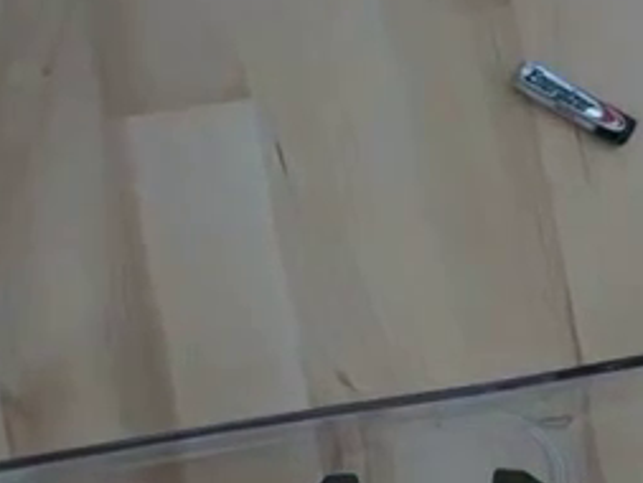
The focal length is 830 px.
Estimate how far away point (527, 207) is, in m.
0.275
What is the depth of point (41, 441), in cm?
25.0
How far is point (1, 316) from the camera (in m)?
0.251
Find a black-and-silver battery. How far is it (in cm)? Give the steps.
Pixel: (545, 87)
Edge pixels: (517, 71), (632, 136)
Apparent size = √((632 − 517)² + (136 − 71)²) = 132 px
Real size ≈ 4.4 cm
Depth = focal length × real size ÷ apparent size = 830 × 4.4 ÷ 132 = 27.7 cm
